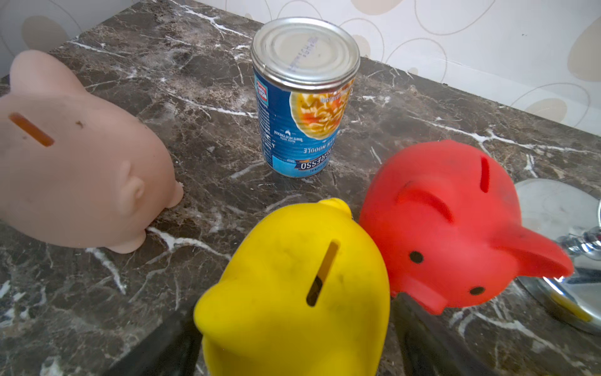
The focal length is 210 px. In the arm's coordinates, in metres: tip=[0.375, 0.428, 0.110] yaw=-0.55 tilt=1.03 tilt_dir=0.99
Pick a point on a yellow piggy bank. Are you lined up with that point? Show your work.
Yellow piggy bank: pixel (293, 279)
Going straight down, the gripper lands at: (300, 307)
Offset right in the image ≈ -0.004 m
Offset up in the image ≈ 0.010 m
Image right, in the arm's axes = (cos(yaw), sin(yaw)) = (cos(-0.55), sin(-0.55)) = (0.853, -0.523)
Image up, in the arm's axes = (-sin(yaw), cos(yaw)) = (0.523, 0.853)
Move = offset right * image right + offset up * image up = -0.004 * (0.853, -0.523) + 0.010 * (0.523, 0.853) = (0.002, 0.011) m
Goal = tip + move = (0.375, 0.428) + (0.002, 0.011) = (0.377, 0.439) m
Distance to move = sqrt(0.002^2 + 0.011^2) = 0.011 m
Lined up (within 0.02 m)? 0.011 < 0.02, so yes
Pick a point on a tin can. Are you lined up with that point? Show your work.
Tin can: pixel (302, 97)
Going straight down, the gripper lands at: (300, 307)
Offset right in the image ≈ 0.000 m
Offset up in the image ≈ 0.122 m
Image right, in the arm's axes = (cos(yaw), sin(yaw)) = (cos(-0.55), sin(-0.55)) = (0.853, -0.523)
Image up, in the arm's axes = (-sin(yaw), cos(yaw)) = (0.523, 0.853)
Move = offset right * image right + offset up * image up = 0.000 * (0.853, -0.523) + 0.122 * (0.523, 0.853) = (0.064, 0.104) m
Goal = tip + move = (0.375, 0.428) + (0.064, 0.104) = (0.439, 0.532) m
Distance to move = sqrt(0.064^2 + 0.104^2) = 0.122 m
Lined up (within 0.02 m)? 0.122 >= 0.02, so no
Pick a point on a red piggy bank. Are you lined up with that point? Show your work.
Red piggy bank: pixel (448, 227)
Going straight down, the gripper lands at: (300, 307)
Offset right in the image ≈ 0.082 m
Offset up in the image ≈ 0.037 m
Image right, in the arm's axes = (cos(yaw), sin(yaw)) = (cos(-0.55), sin(-0.55)) = (0.853, -0.523)
Image up, in the arm's axes = (-sin(yaw), cos(yaw)) = (0.523, 0.853)
Move = offset right * image right + offset up * image up = 0.082 * (0.853, -0.523) + 0.037 * (0.523, 0.853) = (0.089, -0.011) m
Goal = tip + move = (0.375, 0.428) + (0.089, -0.011) = (0.464, 0.417) m
Distance to move = sqrt(0.089^2 + (-0.011)^2) = 0.090 m
Lined up (within 0.02 m)? 0.090 >= 0.02, so no
